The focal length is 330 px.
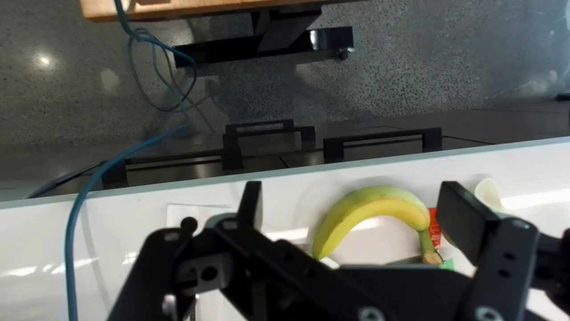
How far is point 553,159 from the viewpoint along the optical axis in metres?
0.504

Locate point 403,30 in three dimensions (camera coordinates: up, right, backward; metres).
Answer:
(0.539, 0.477, -1.343)

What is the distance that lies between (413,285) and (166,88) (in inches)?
49.57

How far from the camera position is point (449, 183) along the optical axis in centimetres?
15.2

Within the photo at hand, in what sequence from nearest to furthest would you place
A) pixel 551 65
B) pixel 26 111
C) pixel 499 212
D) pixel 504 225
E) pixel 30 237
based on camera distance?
pixel 504 225 < pixel 30 237 < pixel 499 212 < pixel 26 111 < pixel 551 65

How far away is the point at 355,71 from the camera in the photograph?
1330 millimetres

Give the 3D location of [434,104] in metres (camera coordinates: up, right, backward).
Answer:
(0.250, 0.641, -1.423)

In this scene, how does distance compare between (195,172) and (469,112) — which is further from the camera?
(469,112)

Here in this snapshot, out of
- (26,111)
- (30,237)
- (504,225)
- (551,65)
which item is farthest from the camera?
(551,65)

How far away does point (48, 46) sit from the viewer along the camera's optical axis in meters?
1.126

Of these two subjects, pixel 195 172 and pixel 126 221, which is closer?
pixel 126 221

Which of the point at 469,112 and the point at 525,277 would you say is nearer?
the point at 525,277

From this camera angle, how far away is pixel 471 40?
1414 millimetres

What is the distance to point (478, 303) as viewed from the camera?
2.84 inches

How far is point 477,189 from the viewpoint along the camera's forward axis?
487 mm

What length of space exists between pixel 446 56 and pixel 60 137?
1562mm

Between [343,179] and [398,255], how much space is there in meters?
0.151

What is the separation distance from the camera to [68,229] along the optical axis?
37.8 centimetres

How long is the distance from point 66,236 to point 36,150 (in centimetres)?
103.9

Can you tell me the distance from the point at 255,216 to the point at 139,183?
455 mm

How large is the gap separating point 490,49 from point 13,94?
1.887 meters

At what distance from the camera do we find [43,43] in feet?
3.684

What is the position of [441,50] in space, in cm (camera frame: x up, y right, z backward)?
(47.6, 65.7, -139.2)
